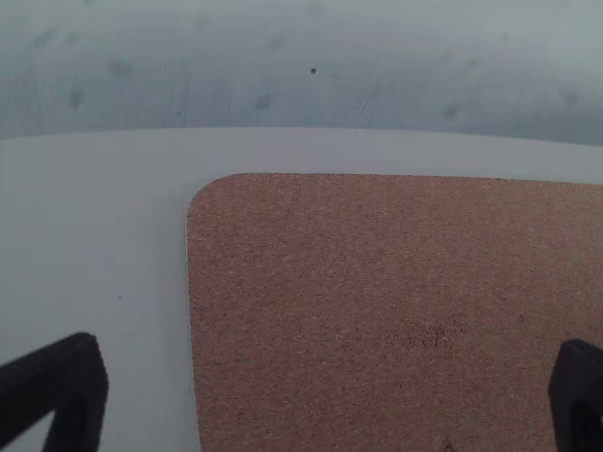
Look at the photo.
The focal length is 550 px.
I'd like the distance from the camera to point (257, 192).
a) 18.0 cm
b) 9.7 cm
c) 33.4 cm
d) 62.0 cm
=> c
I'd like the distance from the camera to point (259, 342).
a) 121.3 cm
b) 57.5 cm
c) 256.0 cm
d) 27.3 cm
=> d
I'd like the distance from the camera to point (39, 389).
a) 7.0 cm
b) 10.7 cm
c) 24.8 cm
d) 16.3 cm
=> a
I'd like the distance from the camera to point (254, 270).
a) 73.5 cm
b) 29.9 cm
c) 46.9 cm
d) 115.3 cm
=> b
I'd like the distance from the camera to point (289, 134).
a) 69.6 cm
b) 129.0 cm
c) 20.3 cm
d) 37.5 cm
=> d
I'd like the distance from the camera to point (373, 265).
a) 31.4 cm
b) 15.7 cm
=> a
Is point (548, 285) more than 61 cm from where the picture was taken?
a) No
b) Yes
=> a
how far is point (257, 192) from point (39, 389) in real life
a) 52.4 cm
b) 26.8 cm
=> b
